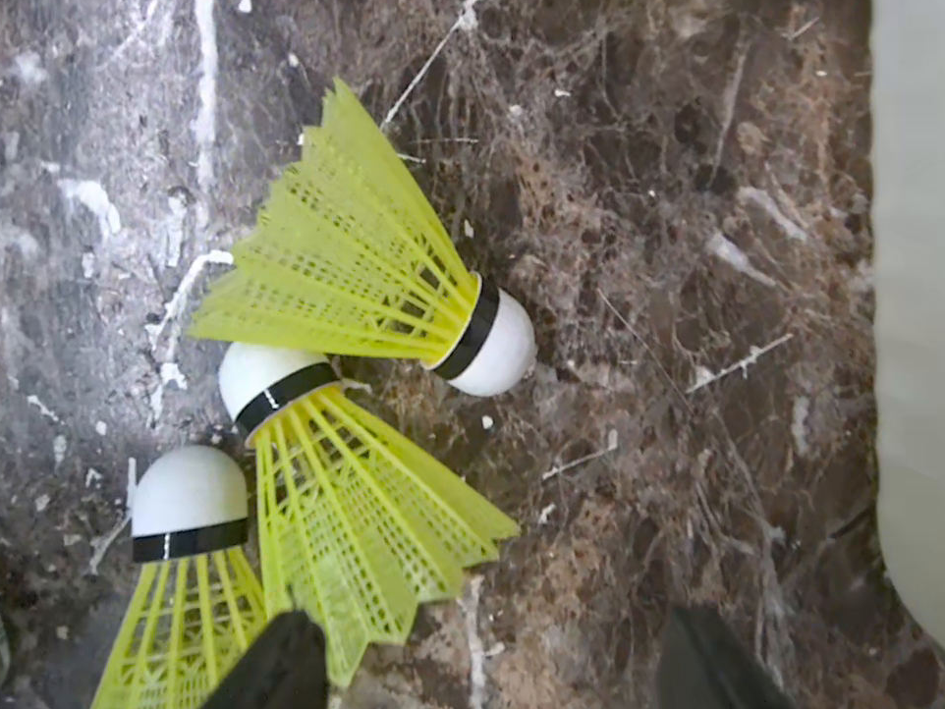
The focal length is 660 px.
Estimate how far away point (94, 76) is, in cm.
18.0
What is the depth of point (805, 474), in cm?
19.5
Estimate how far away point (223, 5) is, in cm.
18.2
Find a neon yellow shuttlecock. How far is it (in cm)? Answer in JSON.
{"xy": [375, 525], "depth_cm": 14.3}
